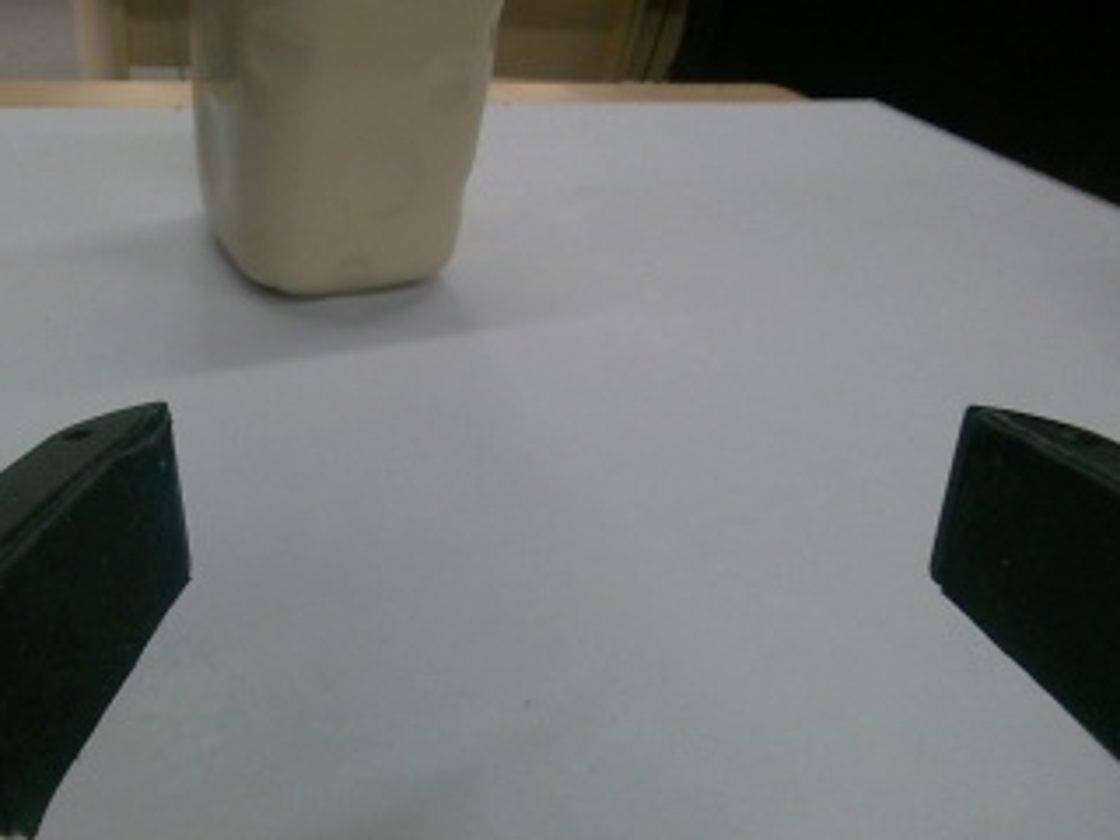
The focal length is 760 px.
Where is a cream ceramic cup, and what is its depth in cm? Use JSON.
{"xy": [341, 82], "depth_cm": 21.4}
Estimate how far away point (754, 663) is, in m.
0.183
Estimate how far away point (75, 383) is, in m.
0.216
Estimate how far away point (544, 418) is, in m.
0.242
